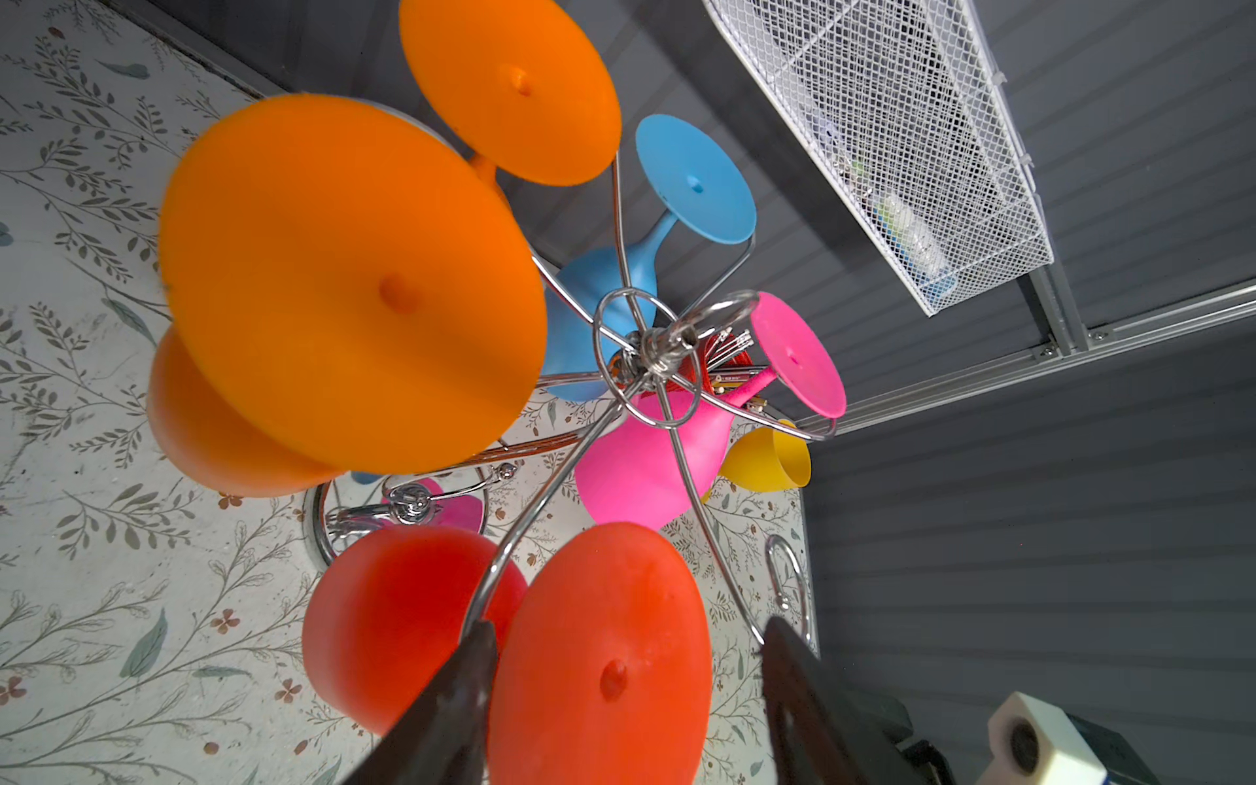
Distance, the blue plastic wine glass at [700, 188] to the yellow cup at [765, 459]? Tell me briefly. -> 15.2 in
